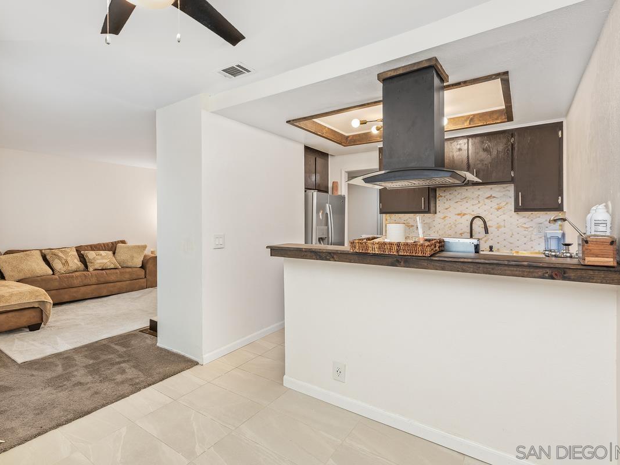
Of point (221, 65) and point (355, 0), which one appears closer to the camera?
point (355, 0)

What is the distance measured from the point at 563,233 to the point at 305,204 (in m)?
2.72

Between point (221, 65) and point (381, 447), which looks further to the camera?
point (221, 65)

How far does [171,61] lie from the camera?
2.35m

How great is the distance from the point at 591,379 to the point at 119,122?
15.1ft

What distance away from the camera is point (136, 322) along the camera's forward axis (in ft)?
13.8

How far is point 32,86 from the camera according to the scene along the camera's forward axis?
2772 mm

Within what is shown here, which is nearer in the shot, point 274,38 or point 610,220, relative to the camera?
point 610,220

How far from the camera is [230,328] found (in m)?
3.29

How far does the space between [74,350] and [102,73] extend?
2.62 m

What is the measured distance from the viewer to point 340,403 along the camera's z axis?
226 cm

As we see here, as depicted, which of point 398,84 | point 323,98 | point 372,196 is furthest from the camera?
point 372,196

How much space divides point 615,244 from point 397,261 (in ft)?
3.07

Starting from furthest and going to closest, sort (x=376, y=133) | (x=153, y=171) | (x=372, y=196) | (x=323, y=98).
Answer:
(x=153, y=171)
(x=372, y=196)
(x=376, y=133)
(x=323, y=98)

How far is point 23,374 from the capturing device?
2.75 m

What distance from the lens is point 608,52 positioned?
1.60m

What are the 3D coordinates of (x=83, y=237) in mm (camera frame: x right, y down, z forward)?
(-4258, 92, 6188)

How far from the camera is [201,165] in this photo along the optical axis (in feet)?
9.62

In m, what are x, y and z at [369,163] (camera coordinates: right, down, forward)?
(0.82, -0.96, 4.58)

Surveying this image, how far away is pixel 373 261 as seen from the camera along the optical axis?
200 cm

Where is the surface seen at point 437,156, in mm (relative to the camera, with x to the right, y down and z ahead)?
(806, -485, 2106)

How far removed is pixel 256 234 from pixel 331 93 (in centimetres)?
167

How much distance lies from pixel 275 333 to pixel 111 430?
1.95 metres
